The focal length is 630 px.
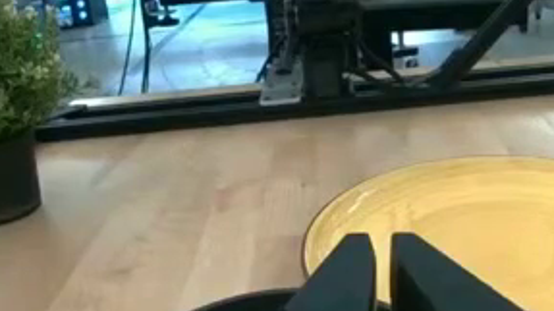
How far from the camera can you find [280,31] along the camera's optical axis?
0.774 metres

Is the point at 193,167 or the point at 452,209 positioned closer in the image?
the point at 452,209

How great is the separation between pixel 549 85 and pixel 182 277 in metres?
0.502

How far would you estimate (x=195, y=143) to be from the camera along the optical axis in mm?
717

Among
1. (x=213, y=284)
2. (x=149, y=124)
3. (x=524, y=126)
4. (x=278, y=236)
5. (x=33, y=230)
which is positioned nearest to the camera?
(x=213, y=284)

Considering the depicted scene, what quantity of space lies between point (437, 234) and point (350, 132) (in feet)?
0.843

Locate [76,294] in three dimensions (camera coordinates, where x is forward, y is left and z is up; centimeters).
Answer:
(46.4, 14.4, -10.1)

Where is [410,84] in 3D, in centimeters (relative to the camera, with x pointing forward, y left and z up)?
(74.8, -16.2, 8.7)

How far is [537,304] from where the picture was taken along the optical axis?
36.5 cm

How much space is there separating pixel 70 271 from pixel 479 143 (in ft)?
1.290

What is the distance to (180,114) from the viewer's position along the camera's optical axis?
777mm

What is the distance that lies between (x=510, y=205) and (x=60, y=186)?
17.28 inches

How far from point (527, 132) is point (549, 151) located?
0.055m

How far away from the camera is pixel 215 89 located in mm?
851

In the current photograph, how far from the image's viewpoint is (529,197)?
1.557ft

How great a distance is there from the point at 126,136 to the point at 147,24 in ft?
1.894

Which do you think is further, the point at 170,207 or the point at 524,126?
the point at 524,126

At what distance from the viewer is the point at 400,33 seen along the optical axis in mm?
1097

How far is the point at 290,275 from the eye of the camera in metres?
0.446

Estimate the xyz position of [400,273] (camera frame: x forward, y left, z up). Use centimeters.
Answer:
(9.1, -1.8, -1.7)

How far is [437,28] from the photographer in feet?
3.493

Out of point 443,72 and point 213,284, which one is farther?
point 443,72

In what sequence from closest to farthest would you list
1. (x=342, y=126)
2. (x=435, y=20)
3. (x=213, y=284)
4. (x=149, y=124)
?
(x=213, y=284), (x=342, y=126), (x=149, y=124), (x=435, y=20)
